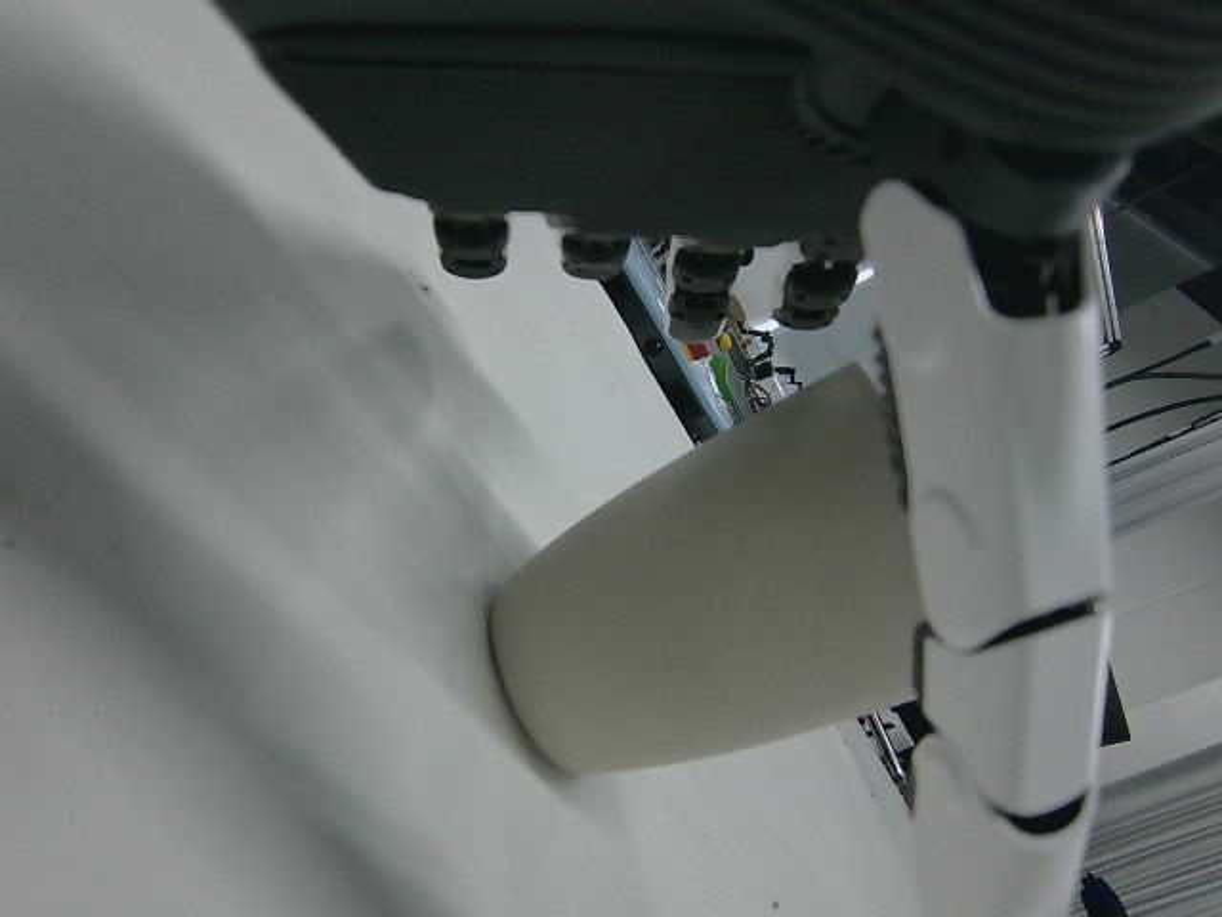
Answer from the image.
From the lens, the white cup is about 17.7 centimeters away.
